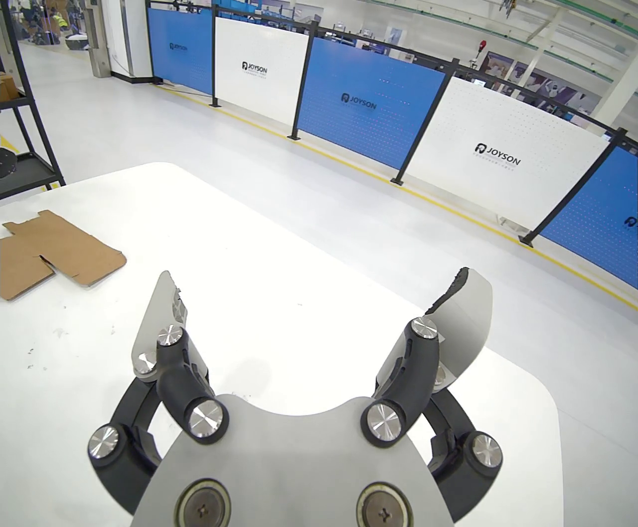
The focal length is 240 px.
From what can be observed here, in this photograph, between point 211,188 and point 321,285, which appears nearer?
point 321,285

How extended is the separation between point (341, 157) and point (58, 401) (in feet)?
9.443

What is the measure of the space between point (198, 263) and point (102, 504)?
31.1cm

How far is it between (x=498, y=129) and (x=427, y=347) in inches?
99.96

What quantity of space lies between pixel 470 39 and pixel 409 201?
7.369 feet

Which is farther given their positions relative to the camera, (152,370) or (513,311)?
(513,311)

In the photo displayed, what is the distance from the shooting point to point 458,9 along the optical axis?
2420 millimetres

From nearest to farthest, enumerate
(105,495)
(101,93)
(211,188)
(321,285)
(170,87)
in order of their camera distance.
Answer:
1. (105,495)
2. (321,285)
3. (211,188)
4. (101,93)
5. (170,87)

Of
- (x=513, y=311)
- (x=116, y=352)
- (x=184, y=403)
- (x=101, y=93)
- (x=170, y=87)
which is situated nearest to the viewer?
(x=184, y=403)

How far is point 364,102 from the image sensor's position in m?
2.276

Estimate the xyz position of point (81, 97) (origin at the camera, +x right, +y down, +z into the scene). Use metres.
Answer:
(-2.712, -1.967, 2.771)

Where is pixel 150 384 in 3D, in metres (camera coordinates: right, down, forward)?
(-0.052, 0.044, 0.081)

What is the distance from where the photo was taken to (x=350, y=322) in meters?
0.389

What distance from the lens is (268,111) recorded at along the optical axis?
9.338 ft

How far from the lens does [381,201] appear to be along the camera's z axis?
218.3 cm

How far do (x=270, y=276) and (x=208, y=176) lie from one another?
178.8cm

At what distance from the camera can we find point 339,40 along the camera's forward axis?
214.3 centimetres

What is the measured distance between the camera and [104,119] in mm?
2375

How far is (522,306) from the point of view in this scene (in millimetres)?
1568

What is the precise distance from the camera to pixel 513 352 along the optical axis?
1.278 metres

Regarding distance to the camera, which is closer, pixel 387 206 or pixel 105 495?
pixel 105 495

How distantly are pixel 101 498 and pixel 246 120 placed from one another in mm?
3534

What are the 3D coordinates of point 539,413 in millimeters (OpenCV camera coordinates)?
(364, 242, 322)
